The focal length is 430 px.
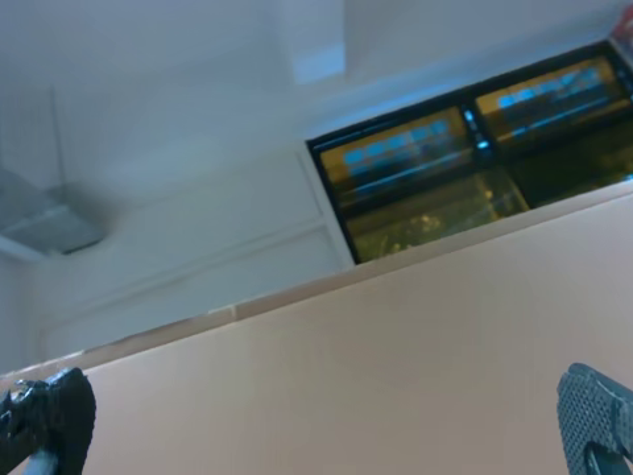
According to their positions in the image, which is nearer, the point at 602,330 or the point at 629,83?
the point at 602,330

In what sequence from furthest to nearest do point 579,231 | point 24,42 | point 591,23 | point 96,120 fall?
1. point 591,23
2. point 96,120
3. point 24,42
4. point 579,231

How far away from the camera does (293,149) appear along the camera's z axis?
2.79 metres

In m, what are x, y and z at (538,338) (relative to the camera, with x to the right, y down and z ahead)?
(0.417, 0.189, 0.780)

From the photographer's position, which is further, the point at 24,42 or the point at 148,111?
the point at 148,111

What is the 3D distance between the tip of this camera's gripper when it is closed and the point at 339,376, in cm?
70.5

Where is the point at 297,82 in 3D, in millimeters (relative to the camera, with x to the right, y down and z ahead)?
(-103, -856, 2374)

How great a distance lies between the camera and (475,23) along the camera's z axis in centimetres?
233.0

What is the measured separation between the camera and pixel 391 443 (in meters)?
0.72

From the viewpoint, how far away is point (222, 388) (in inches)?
29.99

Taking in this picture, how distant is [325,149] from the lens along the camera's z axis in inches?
108.10

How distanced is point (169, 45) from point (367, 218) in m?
1.38

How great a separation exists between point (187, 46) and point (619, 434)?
2.35 meters

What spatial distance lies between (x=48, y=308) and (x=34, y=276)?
23.8 cm

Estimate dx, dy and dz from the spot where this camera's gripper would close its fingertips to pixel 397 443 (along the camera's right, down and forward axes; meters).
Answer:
(0.136, 0.320, 0.628)

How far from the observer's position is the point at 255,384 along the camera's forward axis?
76.3 centimetres

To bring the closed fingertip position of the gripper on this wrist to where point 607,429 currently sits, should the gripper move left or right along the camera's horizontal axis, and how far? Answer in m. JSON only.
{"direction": "right", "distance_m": 0.048}

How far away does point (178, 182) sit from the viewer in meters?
2.81

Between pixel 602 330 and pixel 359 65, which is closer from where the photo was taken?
pixel 602 330

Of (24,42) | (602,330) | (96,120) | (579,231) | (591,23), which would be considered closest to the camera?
(602,330)

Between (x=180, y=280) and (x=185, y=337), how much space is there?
1904 millimetres

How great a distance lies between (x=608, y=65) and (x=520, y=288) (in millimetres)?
2673

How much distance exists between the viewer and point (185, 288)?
8.504 feet

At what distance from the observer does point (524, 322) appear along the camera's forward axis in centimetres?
79.1

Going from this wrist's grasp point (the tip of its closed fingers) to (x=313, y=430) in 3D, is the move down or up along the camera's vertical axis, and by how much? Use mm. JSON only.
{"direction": "down", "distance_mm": 298}

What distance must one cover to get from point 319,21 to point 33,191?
1.67 meters

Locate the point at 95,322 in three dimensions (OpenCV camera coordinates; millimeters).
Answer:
(-1313, 507, 2597)
